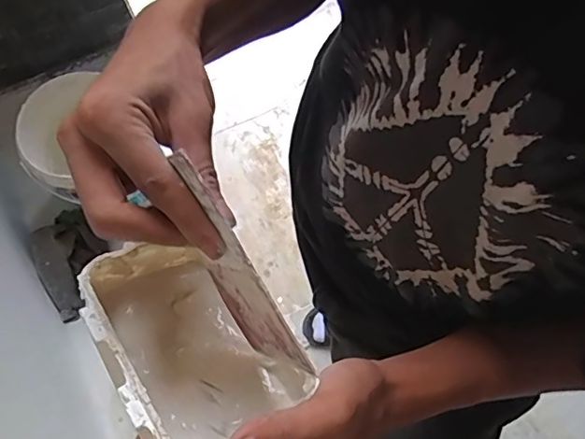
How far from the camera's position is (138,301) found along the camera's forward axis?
0.334 meters

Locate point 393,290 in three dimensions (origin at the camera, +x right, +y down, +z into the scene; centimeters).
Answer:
(7.4, 5.1, 38.1)

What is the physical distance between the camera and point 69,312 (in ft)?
2.789

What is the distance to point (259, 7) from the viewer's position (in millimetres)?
358

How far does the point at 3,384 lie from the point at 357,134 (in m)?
0.784

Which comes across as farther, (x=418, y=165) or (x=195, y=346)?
(x=195, y=346)

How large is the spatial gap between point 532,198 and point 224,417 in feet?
0.681

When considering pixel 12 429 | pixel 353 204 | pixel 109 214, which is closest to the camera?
pixel 109 214

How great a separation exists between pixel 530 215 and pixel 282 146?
1.377 metres

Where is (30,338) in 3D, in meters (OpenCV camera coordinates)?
(-0.437, 0.199, 0.873)

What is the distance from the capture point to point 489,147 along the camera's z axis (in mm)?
241

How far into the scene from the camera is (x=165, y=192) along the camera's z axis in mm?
241

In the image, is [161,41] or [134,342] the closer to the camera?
[161,41]

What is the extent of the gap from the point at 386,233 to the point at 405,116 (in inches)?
3.65

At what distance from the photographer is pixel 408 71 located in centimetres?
25.6

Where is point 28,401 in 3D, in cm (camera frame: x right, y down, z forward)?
(-42.6, 29.3, 84.4)

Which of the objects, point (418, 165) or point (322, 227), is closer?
point (418, 165)

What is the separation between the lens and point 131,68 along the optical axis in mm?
255

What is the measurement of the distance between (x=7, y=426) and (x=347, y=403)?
2.505ft

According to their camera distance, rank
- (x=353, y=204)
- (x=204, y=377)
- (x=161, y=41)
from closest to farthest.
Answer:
(x=161, y=41) → (x=204, y=377) → (x=353, y=204)

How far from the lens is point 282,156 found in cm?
158.6

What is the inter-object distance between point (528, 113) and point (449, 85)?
0.042m

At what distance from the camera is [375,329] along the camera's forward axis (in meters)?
0.517
